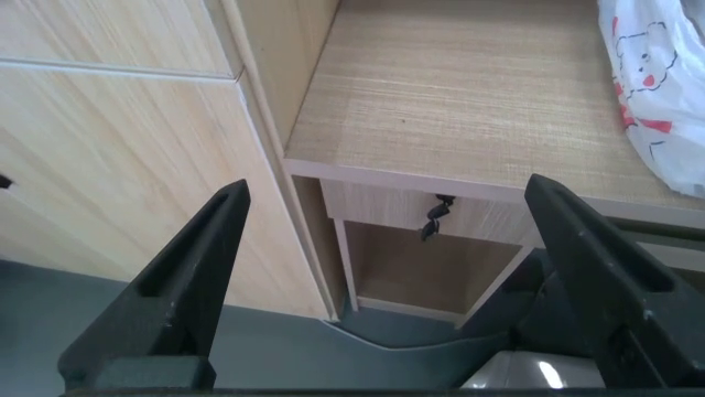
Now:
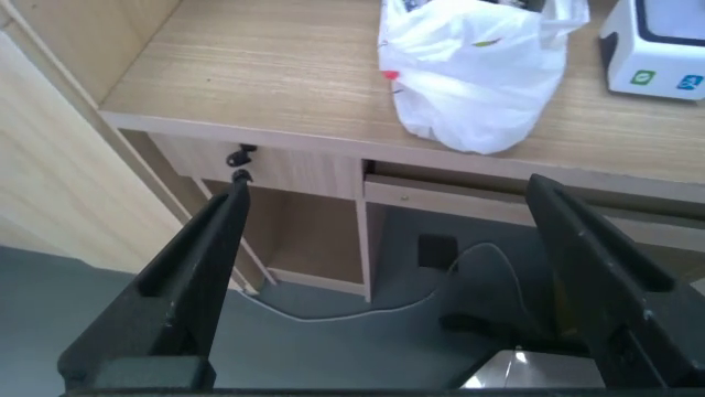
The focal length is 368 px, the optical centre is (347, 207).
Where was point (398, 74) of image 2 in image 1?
[670, 125]
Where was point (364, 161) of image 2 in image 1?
hidden
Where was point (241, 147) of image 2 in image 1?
[441, 197]
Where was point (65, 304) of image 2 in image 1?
hidden
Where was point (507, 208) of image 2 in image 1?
out of view
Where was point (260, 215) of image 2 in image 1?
[360, 244]
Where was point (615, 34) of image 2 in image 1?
out of view
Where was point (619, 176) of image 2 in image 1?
out of view
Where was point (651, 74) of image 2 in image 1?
out of view
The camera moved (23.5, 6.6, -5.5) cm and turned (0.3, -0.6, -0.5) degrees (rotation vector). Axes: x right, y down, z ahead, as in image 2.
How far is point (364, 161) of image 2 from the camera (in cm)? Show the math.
Match in image 1: hidden, so can't triangulate
Estimated depth ≈ 44.8 cm
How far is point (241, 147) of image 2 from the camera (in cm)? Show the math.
Match in image 1: (441, 197)
Lens distortion: small
Corrected for the turn = (441, 197) rotated by (-0.3, 0.6, 0.5) degrees = (445, 200)
Disparity in x = 445 − 241 = 204 px
Pixels from centre = 445 − 347 = 98 px
Depth = (focal length × move right − pixels from centre × move ahead) / disparity = (368 × 23.5 − 98 × (-5.5)) / 204 = (8648 − (-539)) / 204 = 9187 / 204 = 45.0 cm
